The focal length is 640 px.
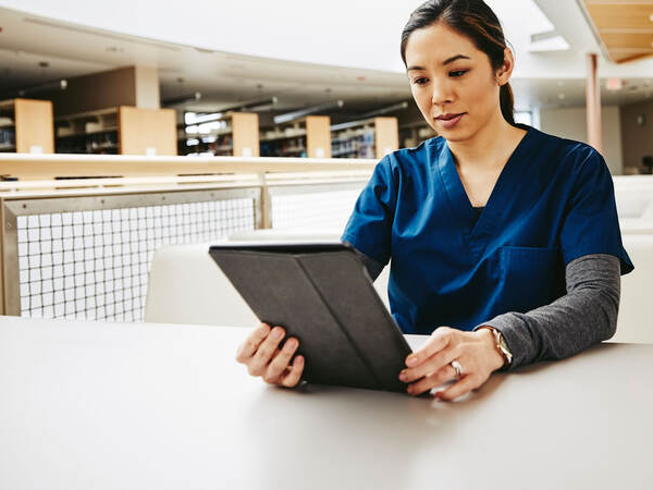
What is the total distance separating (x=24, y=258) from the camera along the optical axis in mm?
1616

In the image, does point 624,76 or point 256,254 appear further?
point 624,76

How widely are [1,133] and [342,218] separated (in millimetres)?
8436

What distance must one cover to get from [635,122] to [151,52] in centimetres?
1468

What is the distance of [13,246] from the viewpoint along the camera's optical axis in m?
1.57

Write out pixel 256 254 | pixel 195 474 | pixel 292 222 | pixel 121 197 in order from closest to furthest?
pixel 195 474, pixel 256 254, pixel 121 197, pixel 292 222

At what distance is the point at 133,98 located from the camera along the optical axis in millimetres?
10130

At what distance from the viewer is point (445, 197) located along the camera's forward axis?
112cm

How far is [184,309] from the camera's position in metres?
1.83

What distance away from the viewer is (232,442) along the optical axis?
1.87 ft

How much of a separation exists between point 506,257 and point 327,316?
502 mm

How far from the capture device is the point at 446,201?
44.1 inches

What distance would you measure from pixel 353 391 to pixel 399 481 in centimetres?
23

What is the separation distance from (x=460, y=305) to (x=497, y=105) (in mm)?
368

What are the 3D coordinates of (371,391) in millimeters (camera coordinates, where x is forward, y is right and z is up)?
(701, 49, -160)

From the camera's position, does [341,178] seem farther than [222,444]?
Yes

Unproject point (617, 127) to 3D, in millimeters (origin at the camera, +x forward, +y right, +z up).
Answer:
(19027, 8624, 3466)

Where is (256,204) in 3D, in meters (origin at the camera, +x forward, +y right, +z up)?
(2.58, -0.28, 0.16)

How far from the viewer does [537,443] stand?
538mm

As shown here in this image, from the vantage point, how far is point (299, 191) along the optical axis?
2.88m

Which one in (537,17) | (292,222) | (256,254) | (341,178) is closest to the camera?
(256,254)

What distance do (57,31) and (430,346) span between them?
27.1 feet

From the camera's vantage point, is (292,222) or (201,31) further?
(201,31)
